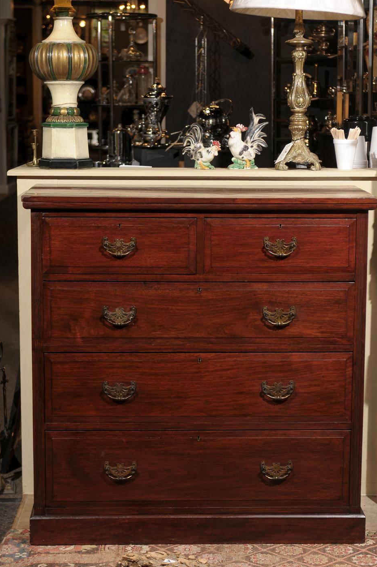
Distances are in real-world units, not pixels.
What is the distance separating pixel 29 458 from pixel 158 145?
5.74ft

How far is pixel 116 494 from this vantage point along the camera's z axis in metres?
2.54

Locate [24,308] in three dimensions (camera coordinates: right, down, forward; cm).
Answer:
(-58, 9, 283)

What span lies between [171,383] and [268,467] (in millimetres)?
409

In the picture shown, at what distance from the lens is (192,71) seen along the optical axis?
834 cm

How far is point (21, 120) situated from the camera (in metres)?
14.3

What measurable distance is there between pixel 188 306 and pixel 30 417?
0.84 metres

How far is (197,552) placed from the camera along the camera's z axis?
251 cm

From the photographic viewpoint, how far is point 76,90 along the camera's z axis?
2.81 m

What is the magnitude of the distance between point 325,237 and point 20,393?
1.28 m

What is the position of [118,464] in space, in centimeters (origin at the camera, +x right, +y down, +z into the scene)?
(-22, 58, 252)

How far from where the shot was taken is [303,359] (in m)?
2.49

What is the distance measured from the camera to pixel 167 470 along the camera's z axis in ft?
8.31

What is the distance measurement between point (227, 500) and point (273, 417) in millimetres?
313

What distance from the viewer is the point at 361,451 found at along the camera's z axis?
251 centimetres

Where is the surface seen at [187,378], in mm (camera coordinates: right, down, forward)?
(-3, 299, 2498)

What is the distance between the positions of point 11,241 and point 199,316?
6.82m

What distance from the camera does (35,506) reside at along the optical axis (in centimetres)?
254
